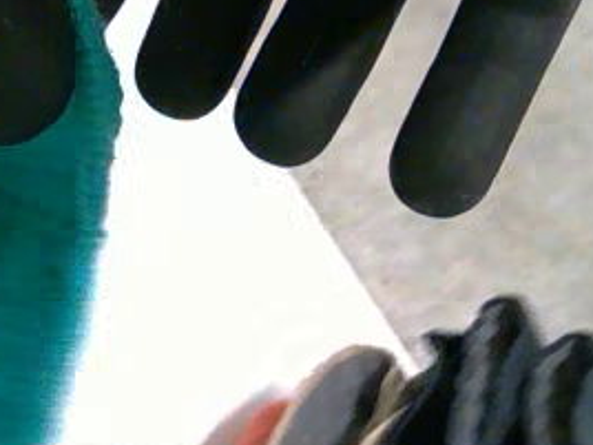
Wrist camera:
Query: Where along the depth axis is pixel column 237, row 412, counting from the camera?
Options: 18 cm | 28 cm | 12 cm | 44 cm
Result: 44 cm
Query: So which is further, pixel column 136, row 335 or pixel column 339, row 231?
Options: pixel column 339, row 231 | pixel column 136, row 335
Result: pixel column 339, row 231
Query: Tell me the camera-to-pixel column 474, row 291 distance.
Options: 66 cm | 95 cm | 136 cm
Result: 66 cm
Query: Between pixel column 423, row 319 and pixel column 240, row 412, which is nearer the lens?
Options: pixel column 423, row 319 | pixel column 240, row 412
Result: pixel column 240, row 412
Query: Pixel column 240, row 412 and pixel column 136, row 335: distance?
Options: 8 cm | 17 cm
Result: 8 cm
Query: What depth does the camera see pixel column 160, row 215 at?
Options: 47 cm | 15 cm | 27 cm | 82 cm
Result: 47 cm
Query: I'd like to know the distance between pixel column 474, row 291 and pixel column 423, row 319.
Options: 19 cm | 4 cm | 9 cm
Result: 4 cm
